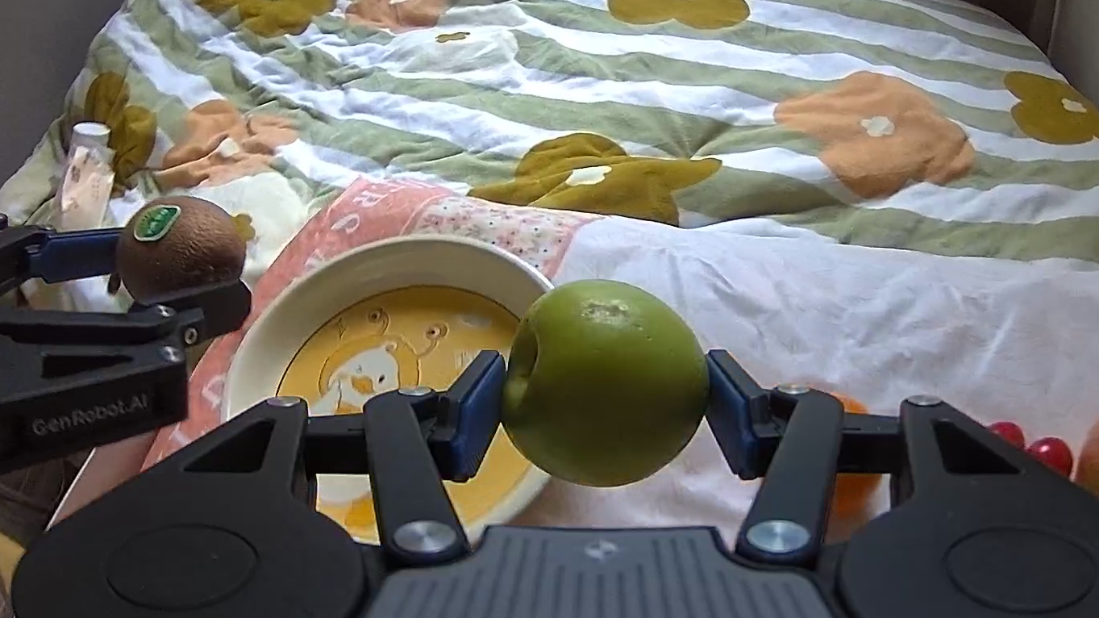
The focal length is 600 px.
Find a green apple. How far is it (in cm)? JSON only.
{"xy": [607, 381], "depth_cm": 11.3}
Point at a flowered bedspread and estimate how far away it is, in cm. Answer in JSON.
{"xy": [673, 79], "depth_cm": 86.9}
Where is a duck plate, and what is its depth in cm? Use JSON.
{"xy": [269, 337], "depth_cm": 30.8}
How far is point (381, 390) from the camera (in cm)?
30.5
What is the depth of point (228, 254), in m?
0.180
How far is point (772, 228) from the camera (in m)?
0.638
